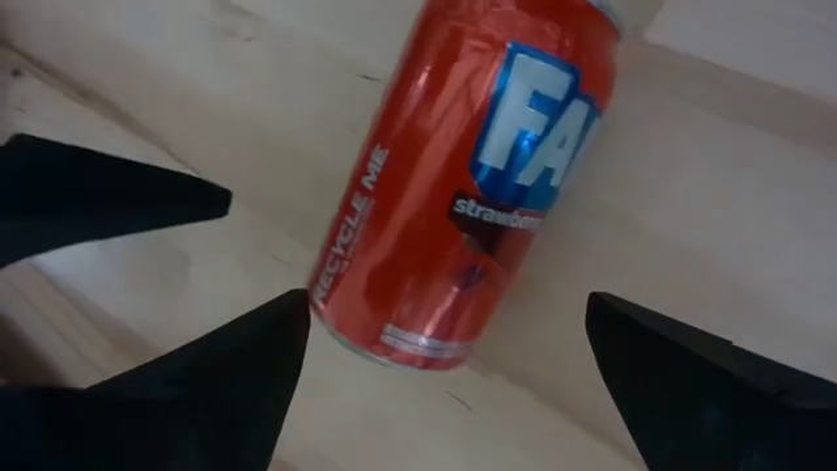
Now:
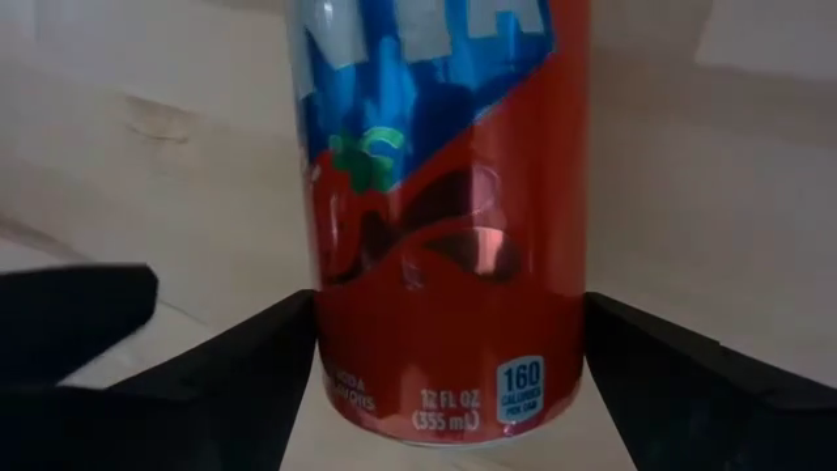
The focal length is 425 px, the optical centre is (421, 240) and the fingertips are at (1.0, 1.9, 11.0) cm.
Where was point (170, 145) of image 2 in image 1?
[237, 41]
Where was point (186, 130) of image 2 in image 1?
[253, 30]
